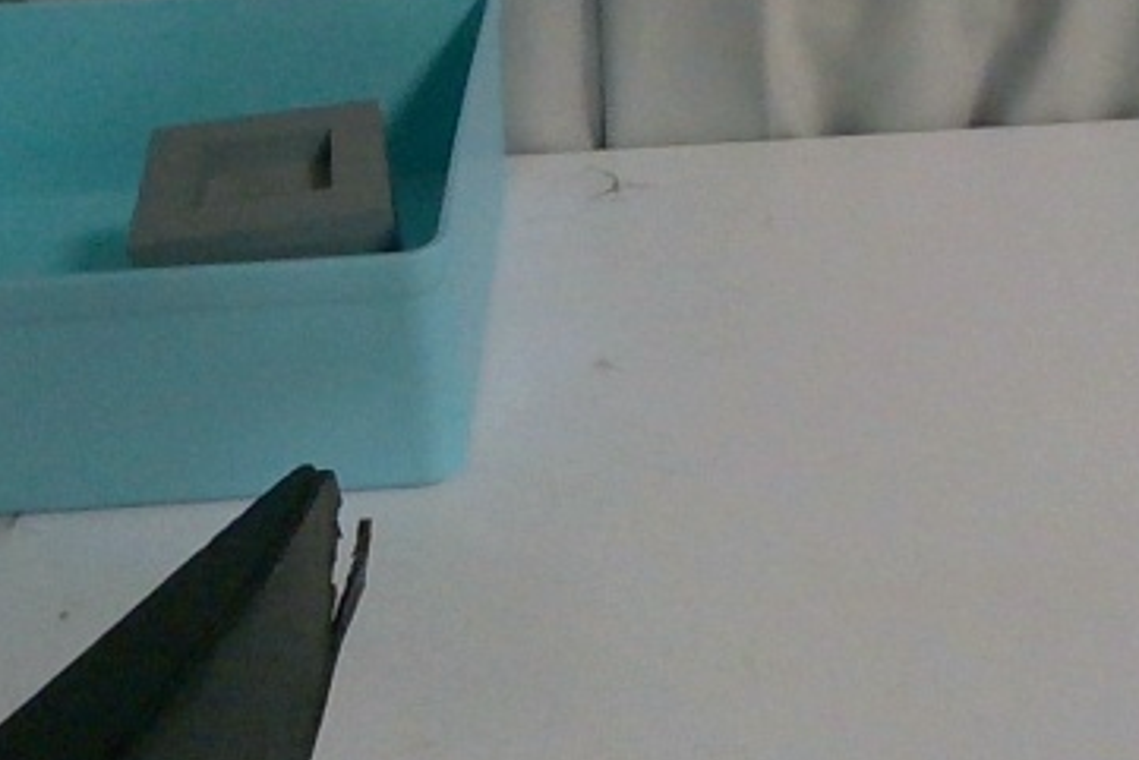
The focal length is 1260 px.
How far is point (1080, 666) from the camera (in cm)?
36.7
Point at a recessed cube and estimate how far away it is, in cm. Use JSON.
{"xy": [285, 181], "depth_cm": 46.8}
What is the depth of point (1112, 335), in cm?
50.1
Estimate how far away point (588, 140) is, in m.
0.649
